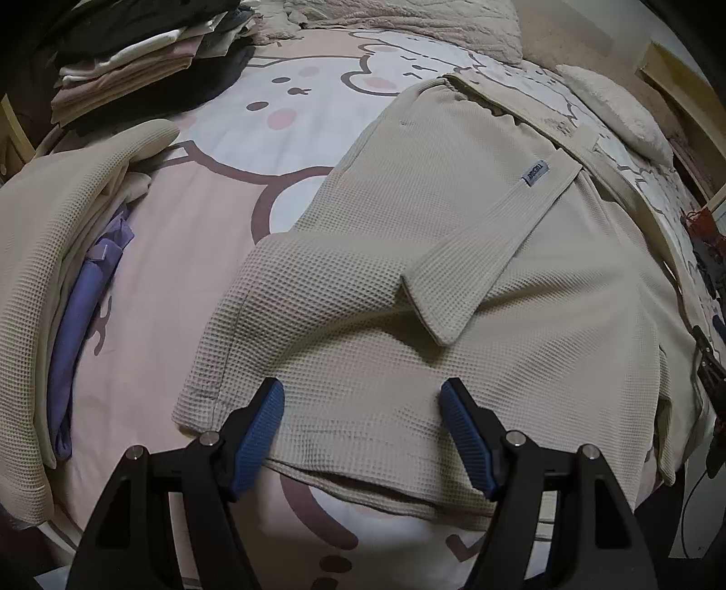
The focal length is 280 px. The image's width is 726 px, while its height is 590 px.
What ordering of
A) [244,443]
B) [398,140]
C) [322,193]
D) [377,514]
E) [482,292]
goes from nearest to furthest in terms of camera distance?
[244,443] < [377,514] < [482,292] < [322,193] < [398,140]

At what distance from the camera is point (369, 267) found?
12.2 centimetres

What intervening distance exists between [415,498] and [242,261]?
148 mm

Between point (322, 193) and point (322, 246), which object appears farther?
point (322, 193)

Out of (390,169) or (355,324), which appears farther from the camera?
(390,169)

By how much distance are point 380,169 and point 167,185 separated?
0.550ft

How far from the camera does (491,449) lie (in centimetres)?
6.6

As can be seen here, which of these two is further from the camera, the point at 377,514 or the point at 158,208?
the point at 158,208

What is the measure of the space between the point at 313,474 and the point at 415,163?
22.2 cm

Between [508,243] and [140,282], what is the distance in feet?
0.772

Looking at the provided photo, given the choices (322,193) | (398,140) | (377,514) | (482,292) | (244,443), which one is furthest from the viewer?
(398,140)

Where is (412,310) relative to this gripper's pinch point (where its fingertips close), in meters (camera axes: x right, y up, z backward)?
(0.025, 0.035, -0.002)

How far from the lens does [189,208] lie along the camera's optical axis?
155 mm

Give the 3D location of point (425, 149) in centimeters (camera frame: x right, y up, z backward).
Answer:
(5.8, 14.3, -21.2)

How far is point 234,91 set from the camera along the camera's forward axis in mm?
240

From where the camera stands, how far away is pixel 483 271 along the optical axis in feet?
0.467

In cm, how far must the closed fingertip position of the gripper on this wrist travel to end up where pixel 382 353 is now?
1.8

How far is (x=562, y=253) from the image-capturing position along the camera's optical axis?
180 millimetres

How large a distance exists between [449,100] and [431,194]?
0.640 feet

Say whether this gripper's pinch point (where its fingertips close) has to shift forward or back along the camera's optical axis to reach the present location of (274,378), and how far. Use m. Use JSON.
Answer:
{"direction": "back", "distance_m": 0.025}

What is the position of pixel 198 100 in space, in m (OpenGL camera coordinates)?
(-0.195, 0.255, -0.221)

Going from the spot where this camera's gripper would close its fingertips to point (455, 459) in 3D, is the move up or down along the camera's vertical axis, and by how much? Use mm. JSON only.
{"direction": "down", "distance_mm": 31}

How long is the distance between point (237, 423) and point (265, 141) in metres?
0.218

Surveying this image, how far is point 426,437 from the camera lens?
0.354 ft

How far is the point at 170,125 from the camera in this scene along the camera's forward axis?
158 millimetres

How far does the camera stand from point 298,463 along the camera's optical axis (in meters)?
0.101

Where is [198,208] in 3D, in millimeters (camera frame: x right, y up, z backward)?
(-109, 69, -156)
